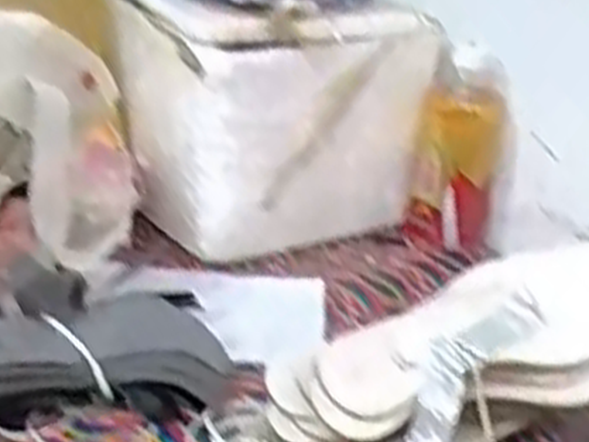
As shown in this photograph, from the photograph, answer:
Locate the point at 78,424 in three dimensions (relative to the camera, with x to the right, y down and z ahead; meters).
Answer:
(-0.142, 0.134, 0.702)

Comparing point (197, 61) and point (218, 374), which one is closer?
point (218, 374)

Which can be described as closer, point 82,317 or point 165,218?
point 82,317

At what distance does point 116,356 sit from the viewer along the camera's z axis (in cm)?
71.8

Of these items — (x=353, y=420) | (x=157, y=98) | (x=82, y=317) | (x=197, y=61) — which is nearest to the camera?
(x=353, y=420)

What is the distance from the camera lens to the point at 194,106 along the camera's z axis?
0.932 metres

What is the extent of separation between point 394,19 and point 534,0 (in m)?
0.146

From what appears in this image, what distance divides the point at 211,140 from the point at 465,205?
248 mm

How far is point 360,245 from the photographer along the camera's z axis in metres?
1.023

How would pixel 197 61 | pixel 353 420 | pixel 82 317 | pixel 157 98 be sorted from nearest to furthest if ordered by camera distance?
pixel 353 420 < pixel 82 317 < pixel 197 61 < pixel 157 98

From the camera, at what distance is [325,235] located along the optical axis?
1005mm

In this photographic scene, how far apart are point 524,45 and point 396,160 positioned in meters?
0.161

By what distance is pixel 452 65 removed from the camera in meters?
1.005

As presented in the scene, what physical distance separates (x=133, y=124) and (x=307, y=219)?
19.9cm

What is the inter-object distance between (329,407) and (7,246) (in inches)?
10.88

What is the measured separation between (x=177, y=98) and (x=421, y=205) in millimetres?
248

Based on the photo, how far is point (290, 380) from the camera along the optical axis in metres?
0.719

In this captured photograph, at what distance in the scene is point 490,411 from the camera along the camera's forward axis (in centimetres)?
72.8

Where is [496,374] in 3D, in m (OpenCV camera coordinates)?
(0.135, 0.103, 0.715)

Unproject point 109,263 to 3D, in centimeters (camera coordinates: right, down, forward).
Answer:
(-14.5, 3.3, 83.8)

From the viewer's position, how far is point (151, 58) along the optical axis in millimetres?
1022

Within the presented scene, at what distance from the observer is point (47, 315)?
0.733 meters

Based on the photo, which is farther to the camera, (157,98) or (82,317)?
(157,98)
